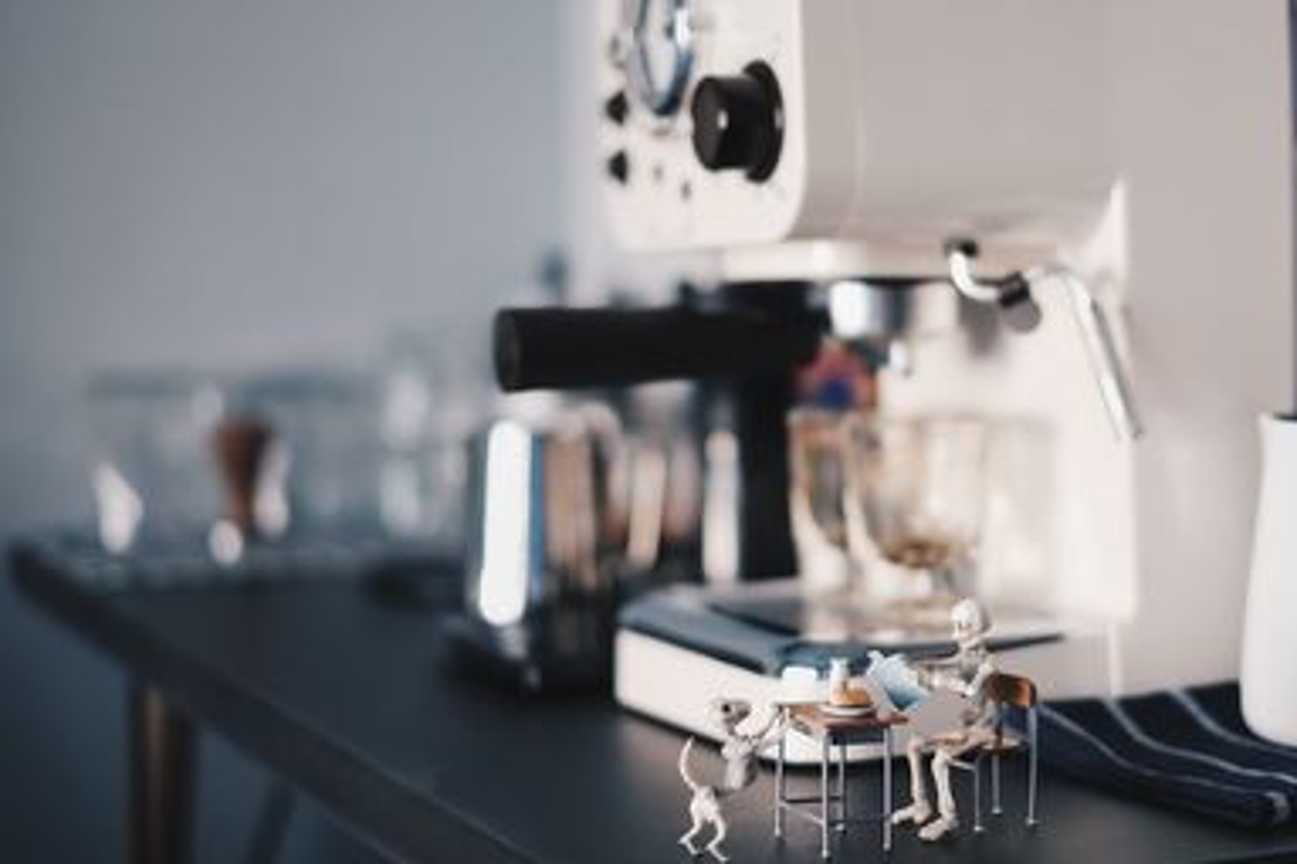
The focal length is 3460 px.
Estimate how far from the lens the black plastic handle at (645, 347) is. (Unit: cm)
Estimated at 114.0 centimetres.
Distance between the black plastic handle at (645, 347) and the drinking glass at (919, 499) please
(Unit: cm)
I get 10.7 centimetres.
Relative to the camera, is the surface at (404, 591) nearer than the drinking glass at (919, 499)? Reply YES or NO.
NO
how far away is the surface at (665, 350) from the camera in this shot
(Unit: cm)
114.6 centimetres from the camera.
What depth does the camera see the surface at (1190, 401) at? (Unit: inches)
44.3 inches.
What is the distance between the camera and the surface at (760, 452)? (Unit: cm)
It's roughly 141.0 centimetres from the lens.
